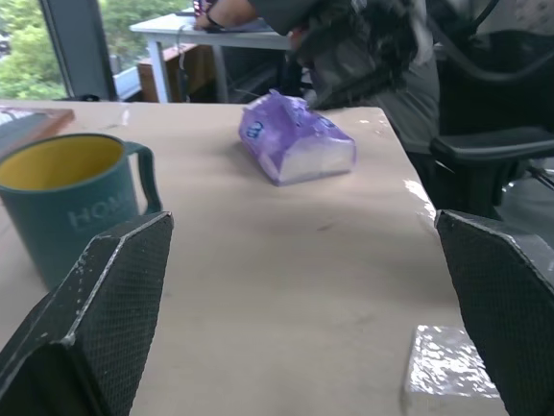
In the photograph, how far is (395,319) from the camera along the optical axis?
24.4cm

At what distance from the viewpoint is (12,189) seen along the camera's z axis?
0.204 meters

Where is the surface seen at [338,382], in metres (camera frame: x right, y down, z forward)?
(0.033, 0.095, 0.209)

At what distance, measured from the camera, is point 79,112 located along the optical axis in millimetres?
544

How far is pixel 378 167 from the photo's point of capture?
1.369 feet

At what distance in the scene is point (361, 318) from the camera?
0.245 meters

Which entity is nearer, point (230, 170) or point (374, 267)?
point (374, 267)

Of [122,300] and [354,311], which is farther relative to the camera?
[354,311]

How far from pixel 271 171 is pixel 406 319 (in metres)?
0.192

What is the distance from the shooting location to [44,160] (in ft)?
0.825

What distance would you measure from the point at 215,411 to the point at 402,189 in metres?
0.269

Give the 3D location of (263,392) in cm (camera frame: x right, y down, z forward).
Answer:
(-0.7, 9.8, 20.4)

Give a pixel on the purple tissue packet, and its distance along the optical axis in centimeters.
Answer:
(296, 148), 36.4 centimeters

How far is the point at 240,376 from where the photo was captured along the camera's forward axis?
0.693 ft

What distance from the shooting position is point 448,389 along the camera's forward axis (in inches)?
8.12

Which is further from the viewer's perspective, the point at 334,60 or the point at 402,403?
the point at 334,60

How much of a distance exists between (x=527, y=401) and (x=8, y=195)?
0.241 meters

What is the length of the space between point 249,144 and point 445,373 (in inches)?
10.95
